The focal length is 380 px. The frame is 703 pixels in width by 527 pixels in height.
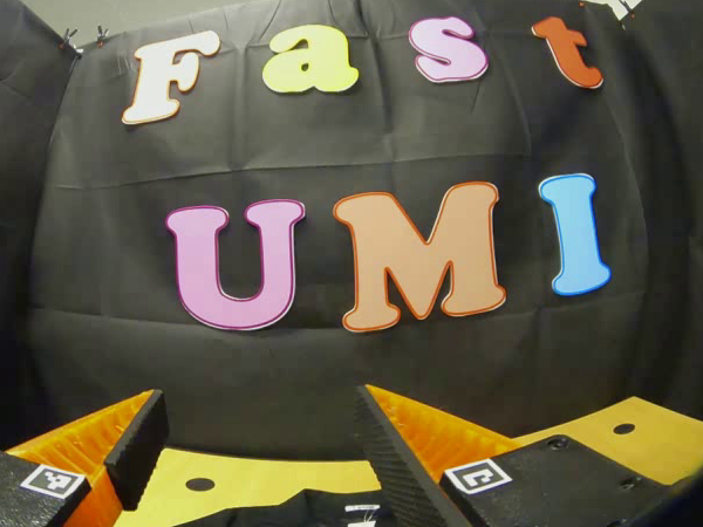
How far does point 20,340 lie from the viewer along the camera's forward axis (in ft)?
2.120

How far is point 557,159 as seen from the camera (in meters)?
0.692

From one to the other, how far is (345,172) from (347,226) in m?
0.131

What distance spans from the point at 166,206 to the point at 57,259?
1.157ft

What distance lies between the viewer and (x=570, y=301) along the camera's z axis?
69.7 cm

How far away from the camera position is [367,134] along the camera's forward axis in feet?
2.511

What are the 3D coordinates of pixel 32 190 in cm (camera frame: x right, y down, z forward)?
(-83.2, -19.4, 69.4)

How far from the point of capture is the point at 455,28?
750mm

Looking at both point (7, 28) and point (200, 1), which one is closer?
point (7, 28)

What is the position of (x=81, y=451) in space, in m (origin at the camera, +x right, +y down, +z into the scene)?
(-0.079, 0.075, 0.082)

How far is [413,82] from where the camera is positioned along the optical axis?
0.764 meters

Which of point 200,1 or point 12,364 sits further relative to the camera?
point 200,1

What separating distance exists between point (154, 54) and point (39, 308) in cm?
89.7

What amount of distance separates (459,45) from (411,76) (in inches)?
6.98

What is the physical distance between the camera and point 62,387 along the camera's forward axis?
699 mm

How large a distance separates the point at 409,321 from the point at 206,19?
1.080 m

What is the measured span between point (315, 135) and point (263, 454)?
819 millimetres

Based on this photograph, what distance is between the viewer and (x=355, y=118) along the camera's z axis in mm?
770

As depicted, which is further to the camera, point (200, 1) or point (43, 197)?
point (200, 1)

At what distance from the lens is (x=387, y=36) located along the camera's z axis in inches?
30.52

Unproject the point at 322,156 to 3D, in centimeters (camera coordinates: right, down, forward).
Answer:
(-5.6, -25.9, 76.5)
